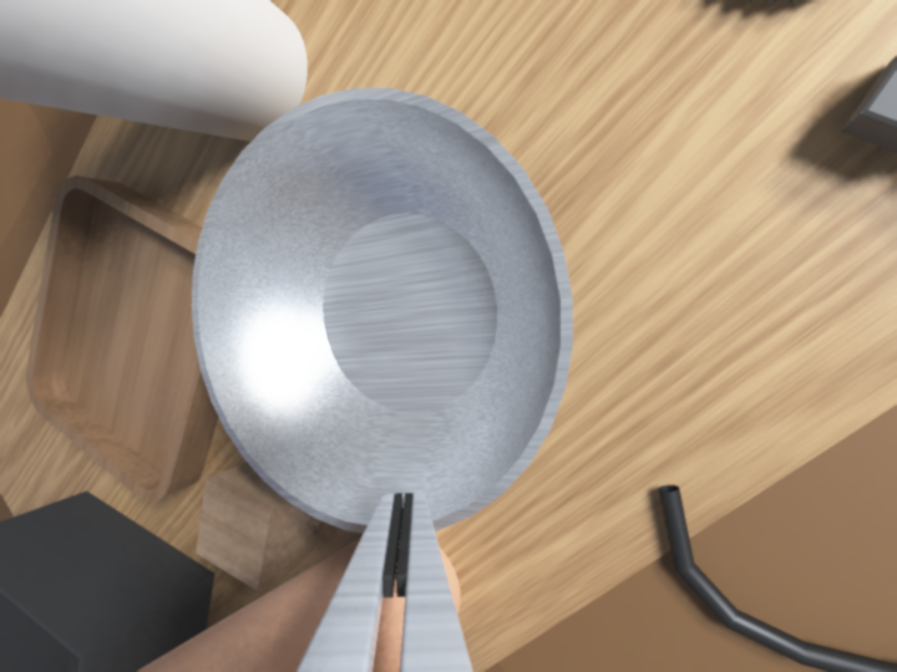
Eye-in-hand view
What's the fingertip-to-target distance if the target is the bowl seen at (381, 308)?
approx 7.2 cm

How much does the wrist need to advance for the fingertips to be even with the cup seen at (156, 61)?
Roughly 2.3 cm.

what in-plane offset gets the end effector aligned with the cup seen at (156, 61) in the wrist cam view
6.7 cm left and 12.0 cm up, roughly.

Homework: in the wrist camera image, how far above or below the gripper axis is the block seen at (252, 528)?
3.1 cm down in the tool frame.

